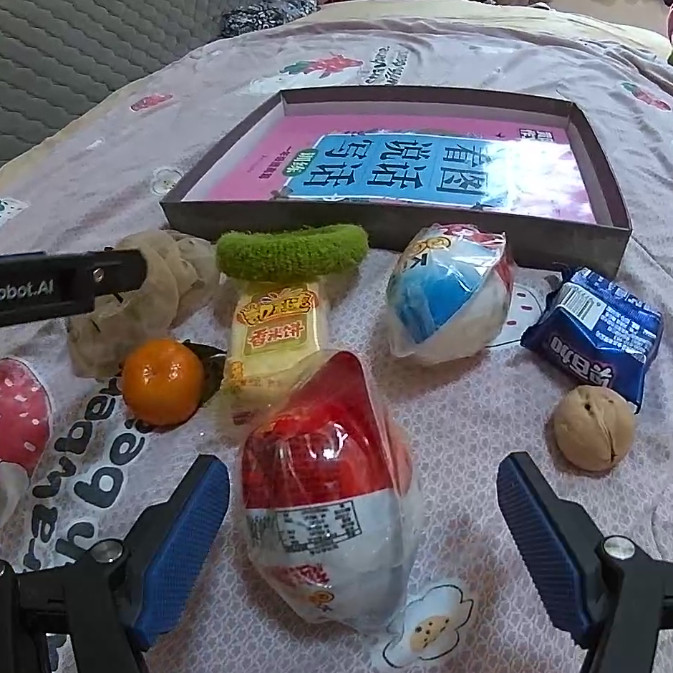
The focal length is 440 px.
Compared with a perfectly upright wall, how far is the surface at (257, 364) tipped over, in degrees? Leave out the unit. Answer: 81
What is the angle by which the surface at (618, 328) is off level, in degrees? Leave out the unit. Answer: 2
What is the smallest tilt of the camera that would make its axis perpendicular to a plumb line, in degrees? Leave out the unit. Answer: 47
